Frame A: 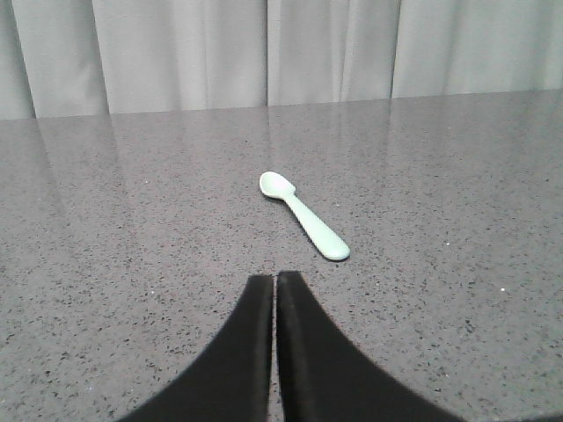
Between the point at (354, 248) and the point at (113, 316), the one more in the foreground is the point at (113, 316).
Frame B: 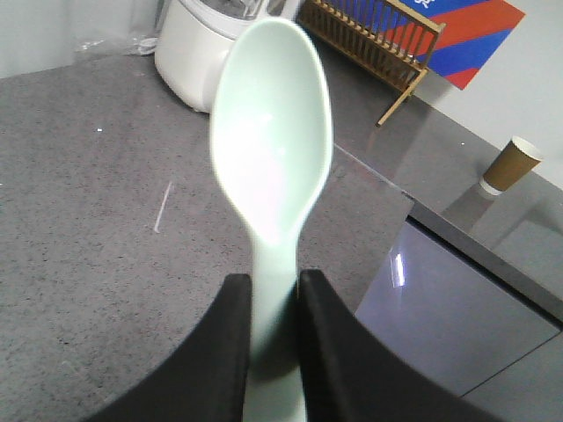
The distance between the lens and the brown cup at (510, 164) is 1015 mm.
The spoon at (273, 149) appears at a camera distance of 147 mm.
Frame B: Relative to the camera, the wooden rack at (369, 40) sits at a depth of 1124 mm.
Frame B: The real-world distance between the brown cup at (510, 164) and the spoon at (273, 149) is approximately 1030 mm.
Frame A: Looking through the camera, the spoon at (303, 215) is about 374 mm away.
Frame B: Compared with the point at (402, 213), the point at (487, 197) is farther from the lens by 182 mm.
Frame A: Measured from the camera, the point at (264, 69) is 755 mm away.
